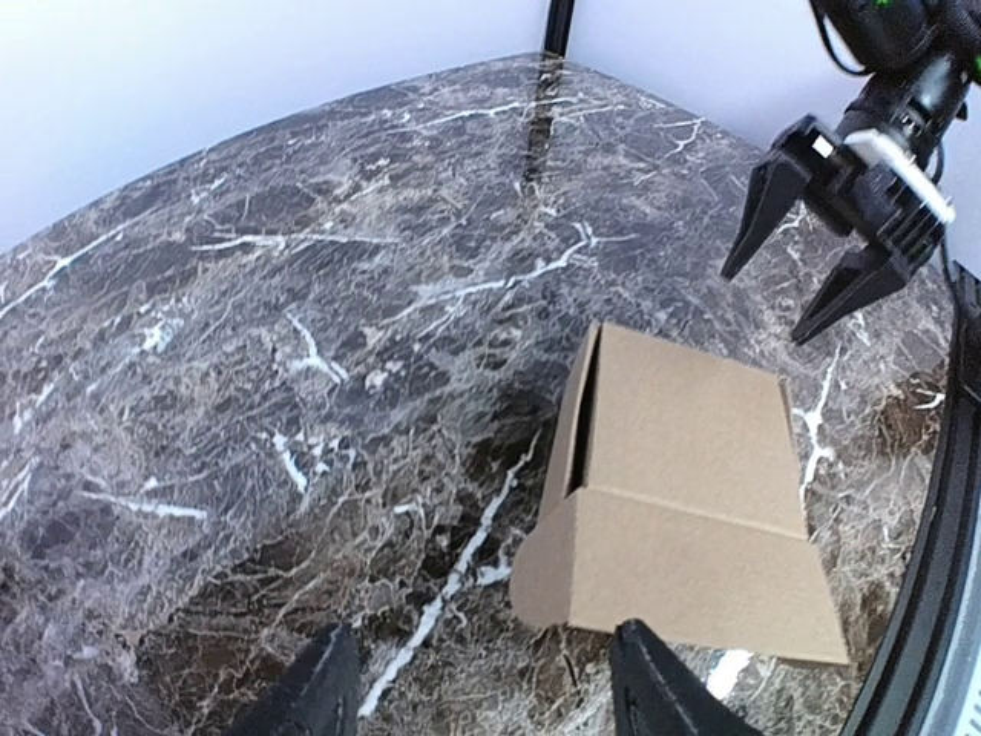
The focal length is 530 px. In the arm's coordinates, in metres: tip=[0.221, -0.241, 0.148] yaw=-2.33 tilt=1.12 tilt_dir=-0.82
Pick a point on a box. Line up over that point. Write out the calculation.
Box: pixel (672, 528)
Going straight down, the gripper lands at: (454, 701)
Error right in the picture ≈ 0.072 m
Error up in the picture ≈ 0.050 m
Picture right, in the arm's axes = (cos(yaw), sin(yaw)) = (cos(-2.33), sin(-2.33)) = (-0.688, -0.725)
Picture up, in the arm's axes = (-sin(yaw), cos(yaw)) = (0.725, -0.688)
Move = error right · picture right + error up · picture up = 0.072 · (-0.688, -0.725) + 0.050 · (0.725, -0.688) = (-0.013, -0.087) m
Goal = tip + move = (0.221, -0.241) + (-0.013, -0.087) = (0.208, -0.328) m
Distance to move = √((-0.013)² + (-0.087)²) = 0.088 m
Lined up before moving (within 0.02 m)? 0.088 ≥ 0.02, so no
